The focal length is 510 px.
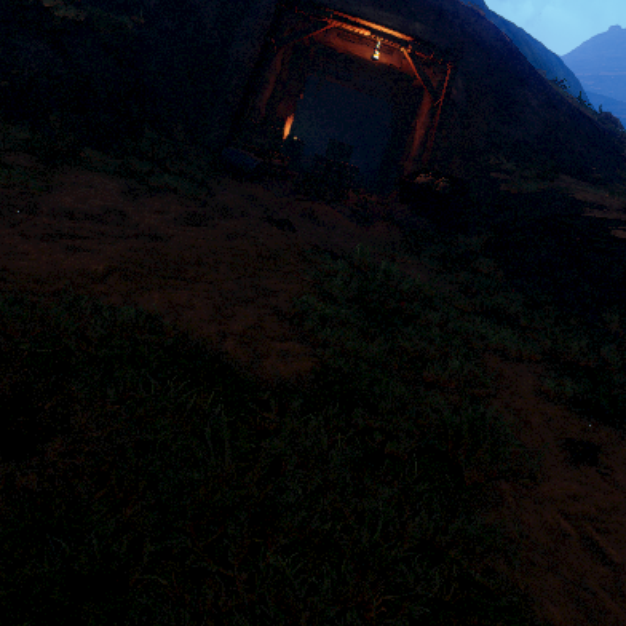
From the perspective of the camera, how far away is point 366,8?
15.8 meters

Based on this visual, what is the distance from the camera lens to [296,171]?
1683 centimetres

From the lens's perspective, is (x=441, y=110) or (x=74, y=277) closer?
(x=74, y=277)

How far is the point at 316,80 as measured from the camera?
26.0 meters

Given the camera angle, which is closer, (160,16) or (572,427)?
(572,427)

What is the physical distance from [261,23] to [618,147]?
41.2ft

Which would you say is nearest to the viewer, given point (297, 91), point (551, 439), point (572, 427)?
point (551, 439)

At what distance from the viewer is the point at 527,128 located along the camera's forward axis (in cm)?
1539

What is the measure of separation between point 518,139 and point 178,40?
10661 millimetres

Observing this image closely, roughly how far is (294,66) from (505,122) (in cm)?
714

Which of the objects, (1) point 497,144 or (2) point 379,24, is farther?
(1) point 497,144

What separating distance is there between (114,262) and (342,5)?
13522 mm

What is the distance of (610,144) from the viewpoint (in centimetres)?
1603

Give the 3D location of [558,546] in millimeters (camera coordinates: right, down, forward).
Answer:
(1332, 1253, 2795)

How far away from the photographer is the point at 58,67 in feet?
32.9

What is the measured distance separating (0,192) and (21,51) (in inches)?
220

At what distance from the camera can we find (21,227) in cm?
523

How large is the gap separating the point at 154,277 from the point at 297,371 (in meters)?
1.86

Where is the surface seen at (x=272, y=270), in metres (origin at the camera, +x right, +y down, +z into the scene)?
(-0.49, -0.55, 6.46)

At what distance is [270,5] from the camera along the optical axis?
1496 centimetres

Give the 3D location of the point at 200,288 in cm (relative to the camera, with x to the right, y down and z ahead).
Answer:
(-109, -27, 515)

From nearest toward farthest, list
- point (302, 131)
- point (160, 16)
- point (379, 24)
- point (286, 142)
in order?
1. point (379, 24)
2. point (160, 16)
3. point (286, 142)
4. point (302, 131)

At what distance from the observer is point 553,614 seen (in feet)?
7.38
